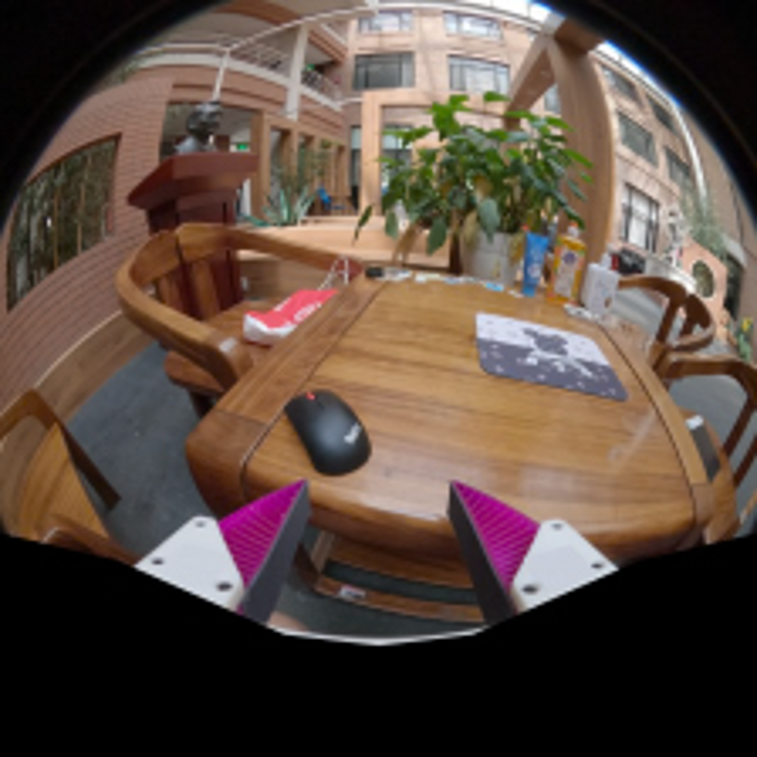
Which way, right or left in the camera's view, would the potted plant located at (468, 177) move if kicked on the side turned away from the black computer mouse located at (329, 430)?
Answer: left
If the image is cropped to the columns between its right edge and the potted plant located at (468, 177)'s center, is the black computer mouse located at (329, 430)'s center inside the crop?
Answer: no
Would `dist(the black computer mouse located at (329, 430)) > dist(the potted plant located at (468, 177))` evaluate to true, with dist measured from the camera?
Answer: no
In top-left-origin pixel coordinates, would checking whether the y of the black computer mouse located at (329, 430) exceeds the y of the potted plant located at (468, 177) return true?
Answer: yes
A scan reads the image's pixels row by row starting from the top. Which does it reach first, the black computer mouse located at (329, 430) or the potted plant located at (468, 177)?
Answer: the potted plant
